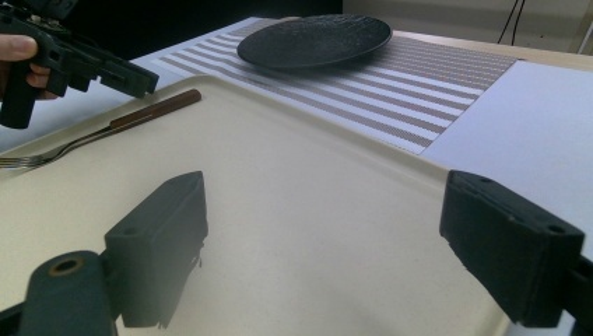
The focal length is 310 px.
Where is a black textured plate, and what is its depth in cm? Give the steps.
Pixel: (313, 41)
Opposite edges: (238, 51), (390, 32)
Span in the image = √((390 - 238)² + (51 - 32)²) = 153 px
Actual span ≈ 20.1 cm
Depth = focal length × actual span / span in the image = 310 × 20.1 / 153 = 40.7 cm
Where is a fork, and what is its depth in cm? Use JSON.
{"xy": [23, 163], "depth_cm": 28.3}
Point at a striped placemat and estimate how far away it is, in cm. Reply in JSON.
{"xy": [396, 94], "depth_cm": 30.3}
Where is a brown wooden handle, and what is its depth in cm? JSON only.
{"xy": [190, 97], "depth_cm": 33.7}
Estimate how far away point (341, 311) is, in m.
0.144
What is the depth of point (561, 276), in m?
0.063
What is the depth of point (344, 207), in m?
0.194
